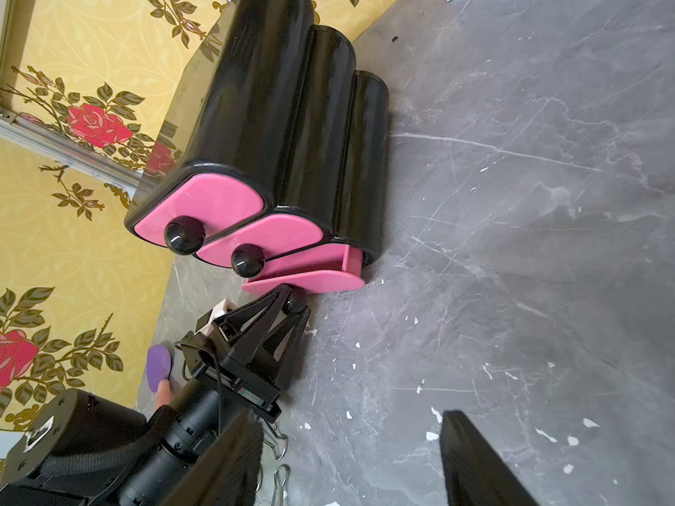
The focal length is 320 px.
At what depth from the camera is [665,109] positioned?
0.191 metres

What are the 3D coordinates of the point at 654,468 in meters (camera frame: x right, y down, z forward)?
(0.151, 0.096, 0.150)

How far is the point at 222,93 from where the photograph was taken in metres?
0.228

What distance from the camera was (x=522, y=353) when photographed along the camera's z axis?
20.3 centimetres

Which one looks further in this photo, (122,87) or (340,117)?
(122,87)

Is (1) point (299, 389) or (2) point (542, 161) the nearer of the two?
(2) point (542, 161)

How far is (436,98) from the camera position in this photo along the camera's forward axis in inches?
13.06

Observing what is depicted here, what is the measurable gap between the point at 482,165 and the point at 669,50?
0.127m

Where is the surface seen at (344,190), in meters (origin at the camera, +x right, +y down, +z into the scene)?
(0.007, -0.053, 0.288)

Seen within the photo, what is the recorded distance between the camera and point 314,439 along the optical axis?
29.4 centimetres

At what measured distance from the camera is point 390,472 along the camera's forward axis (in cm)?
23.7

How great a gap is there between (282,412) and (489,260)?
248mm

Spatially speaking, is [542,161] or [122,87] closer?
[542,161]

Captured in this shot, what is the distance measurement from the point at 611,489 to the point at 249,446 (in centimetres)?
18.5

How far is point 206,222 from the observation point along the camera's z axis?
10.49 inches

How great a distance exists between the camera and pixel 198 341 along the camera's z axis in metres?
0.293

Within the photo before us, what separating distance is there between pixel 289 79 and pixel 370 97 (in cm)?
11.6
